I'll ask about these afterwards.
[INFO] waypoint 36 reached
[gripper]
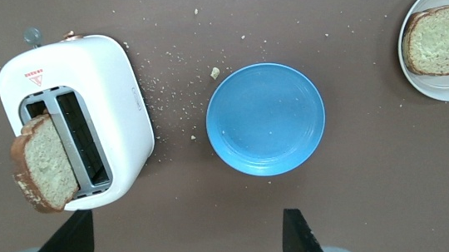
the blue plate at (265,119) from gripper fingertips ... 0.41 meters
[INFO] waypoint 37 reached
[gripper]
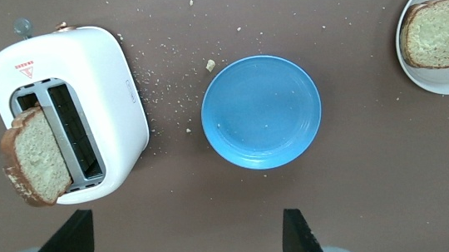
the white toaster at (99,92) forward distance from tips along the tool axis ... 0.24 meters
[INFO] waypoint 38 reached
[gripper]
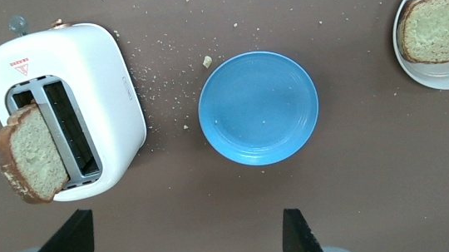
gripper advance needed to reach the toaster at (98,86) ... 0.25 meters
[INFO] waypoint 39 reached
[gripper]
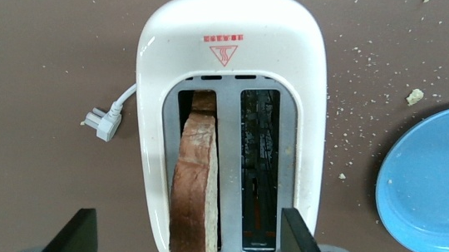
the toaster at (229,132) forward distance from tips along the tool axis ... 0.06 meters
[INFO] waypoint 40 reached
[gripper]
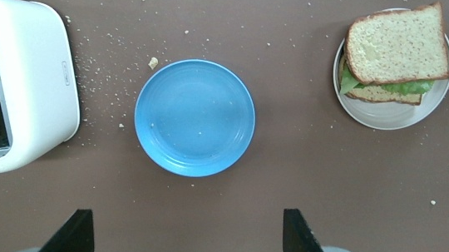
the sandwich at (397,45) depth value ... 0.48 meters
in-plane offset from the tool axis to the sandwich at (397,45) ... 0.29 meters to the right, 0.11 meters up
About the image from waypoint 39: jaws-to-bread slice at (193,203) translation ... 0.00 meters to the right, 0.01 meters up, 0.00 meters back
